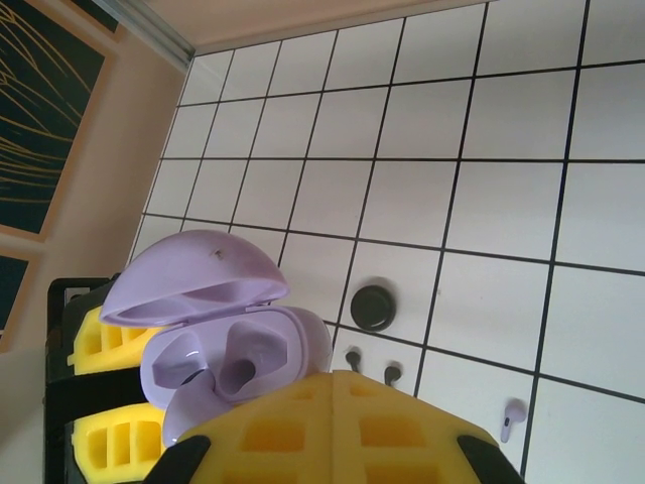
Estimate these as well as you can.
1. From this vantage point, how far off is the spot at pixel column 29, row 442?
around 62.3 centimetres
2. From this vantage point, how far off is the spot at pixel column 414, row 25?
around 49.9 centimetres
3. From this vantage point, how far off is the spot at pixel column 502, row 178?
around 40.1 centimetres
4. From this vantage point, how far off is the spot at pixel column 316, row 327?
around 9.7 centimetres
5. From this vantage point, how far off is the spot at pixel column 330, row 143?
around 51.8 centimetres
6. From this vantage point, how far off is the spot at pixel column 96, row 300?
around 12.9 centimetres
